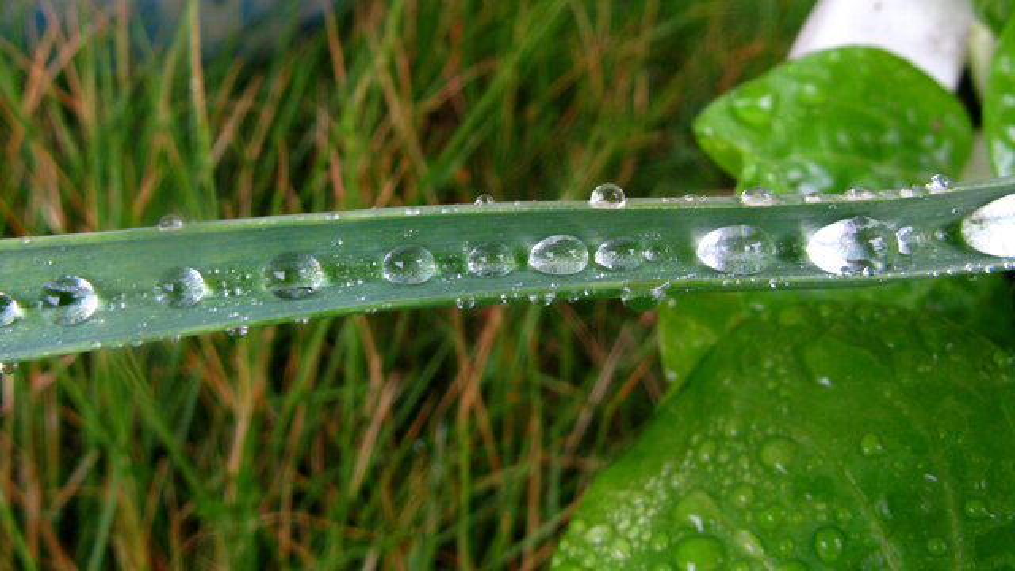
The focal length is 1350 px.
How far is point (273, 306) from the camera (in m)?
0.087
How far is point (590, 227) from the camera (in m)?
0.088
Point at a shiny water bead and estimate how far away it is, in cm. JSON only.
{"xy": [854, 246], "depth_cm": 9.1}
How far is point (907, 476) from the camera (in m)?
0.098
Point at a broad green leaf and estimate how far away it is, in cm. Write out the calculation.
Pixel: (838, 124)
Opposite edges: (695, 130), (968, 121)
Span in the image = √((968 − 695)² + (130 − 121)²) = 273 px
Actual span ≈ 2.4 cm
Depth = focal length × actual span ÷ span in the image = 1350 × 2.4 ÷ 273 = 11.9 cm
